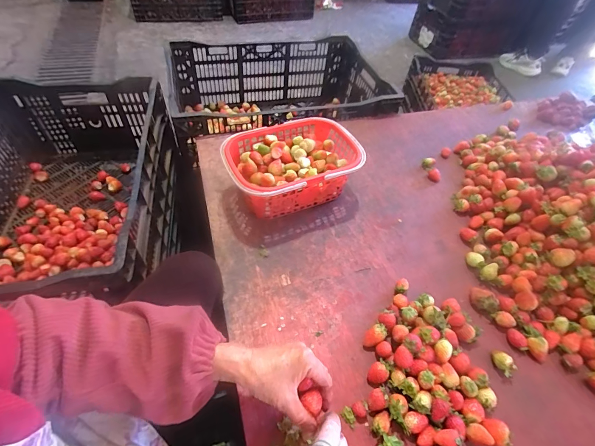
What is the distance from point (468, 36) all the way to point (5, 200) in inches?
86.62

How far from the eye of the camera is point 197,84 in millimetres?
1011

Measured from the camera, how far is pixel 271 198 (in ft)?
1.771

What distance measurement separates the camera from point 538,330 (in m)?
0.469

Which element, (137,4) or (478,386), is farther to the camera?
(137,4)

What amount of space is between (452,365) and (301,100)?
968 millimetres

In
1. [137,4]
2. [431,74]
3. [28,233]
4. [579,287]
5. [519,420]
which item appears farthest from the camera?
[137,4]

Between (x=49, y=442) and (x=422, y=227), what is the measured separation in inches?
23.11

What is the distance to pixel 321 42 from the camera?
3.301 ft

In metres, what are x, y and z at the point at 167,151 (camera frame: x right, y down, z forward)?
(-0.347, -0.191, 0.852)

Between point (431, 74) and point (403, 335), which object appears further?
point (431, 74)

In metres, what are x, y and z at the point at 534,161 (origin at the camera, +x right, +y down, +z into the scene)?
(0.473, -0.123, 0.636)

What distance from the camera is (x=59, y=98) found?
773 millimetres

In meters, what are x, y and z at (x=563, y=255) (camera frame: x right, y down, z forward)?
(0.420, 0.052, 0.505)

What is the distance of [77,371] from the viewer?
300 mm

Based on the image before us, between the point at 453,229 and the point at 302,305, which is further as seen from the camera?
the point at 453,229

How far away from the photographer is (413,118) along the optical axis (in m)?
0.842

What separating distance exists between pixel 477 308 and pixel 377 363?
0.197m

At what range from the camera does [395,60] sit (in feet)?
6.351

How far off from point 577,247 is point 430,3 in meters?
1.858

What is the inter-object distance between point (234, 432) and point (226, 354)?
1.354 feet

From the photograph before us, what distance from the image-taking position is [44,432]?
0.819ft

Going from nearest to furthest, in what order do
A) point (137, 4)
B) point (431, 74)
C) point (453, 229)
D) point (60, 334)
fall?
1. point (60, 334)
2. point (453, 229)
3. point (431, 74)
4. point (137, 4)
